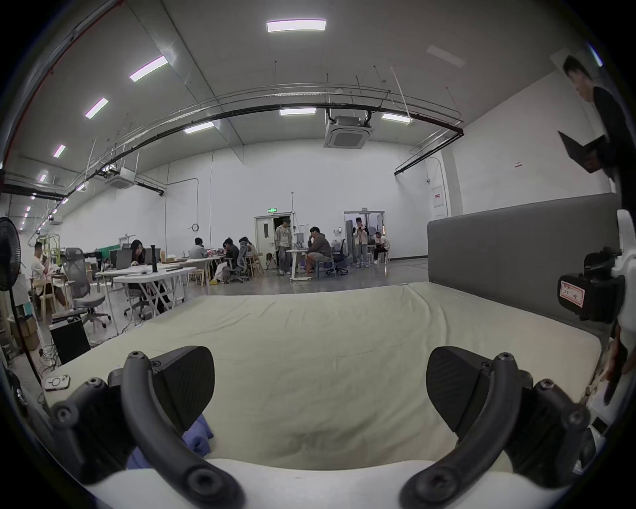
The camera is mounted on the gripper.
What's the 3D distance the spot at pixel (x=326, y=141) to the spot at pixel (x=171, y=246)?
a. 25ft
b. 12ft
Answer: a
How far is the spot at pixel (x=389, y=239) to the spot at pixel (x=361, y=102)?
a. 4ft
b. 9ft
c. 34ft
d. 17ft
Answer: d
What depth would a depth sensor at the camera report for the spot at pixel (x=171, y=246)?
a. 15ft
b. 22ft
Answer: b
